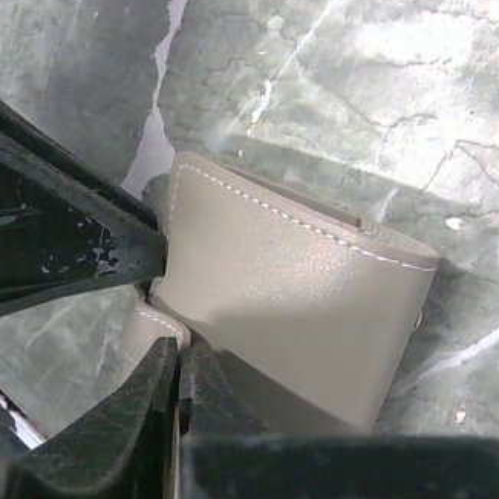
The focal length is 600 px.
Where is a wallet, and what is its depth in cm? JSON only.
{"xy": [303, 285], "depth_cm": 13.2}
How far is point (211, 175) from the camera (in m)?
0.15
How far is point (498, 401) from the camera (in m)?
0.13
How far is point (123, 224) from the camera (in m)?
0.16
